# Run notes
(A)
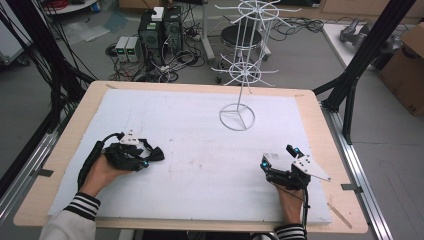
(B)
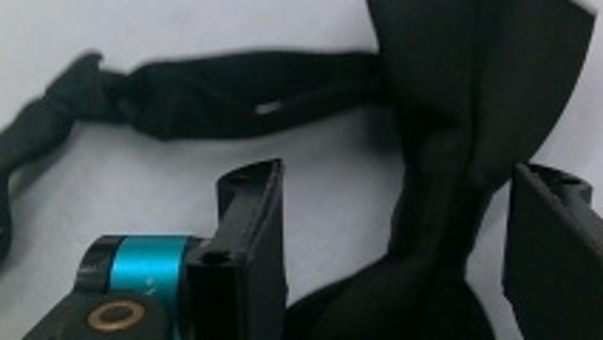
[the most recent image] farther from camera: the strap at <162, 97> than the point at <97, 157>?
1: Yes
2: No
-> 2
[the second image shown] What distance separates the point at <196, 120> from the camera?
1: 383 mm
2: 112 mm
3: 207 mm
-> 2
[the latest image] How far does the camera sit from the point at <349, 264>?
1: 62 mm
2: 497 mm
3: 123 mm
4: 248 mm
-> 3
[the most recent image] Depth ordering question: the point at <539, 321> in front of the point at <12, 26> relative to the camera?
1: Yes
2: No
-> 1
